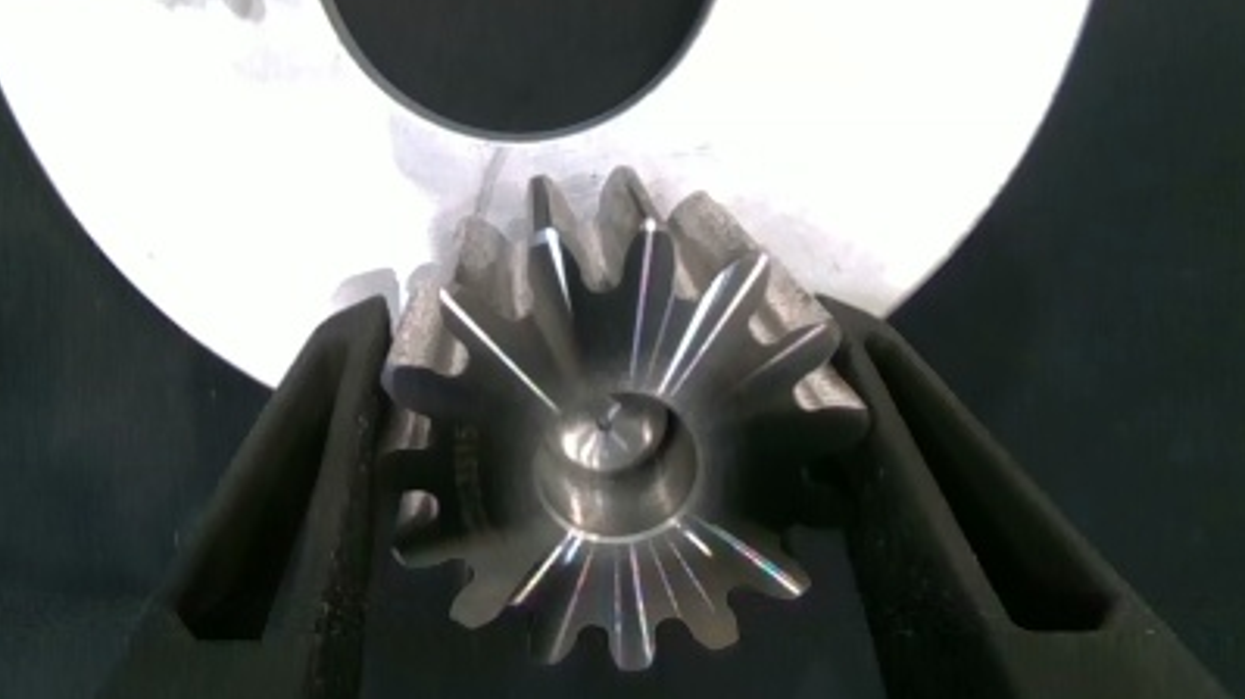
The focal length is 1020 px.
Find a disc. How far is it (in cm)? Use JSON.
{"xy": [263, 185], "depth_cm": 13.2}
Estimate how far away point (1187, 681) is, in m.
0.07
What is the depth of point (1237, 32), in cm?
12.7
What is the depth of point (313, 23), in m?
0.12
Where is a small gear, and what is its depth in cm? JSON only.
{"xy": [625, 400], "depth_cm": 10.4}
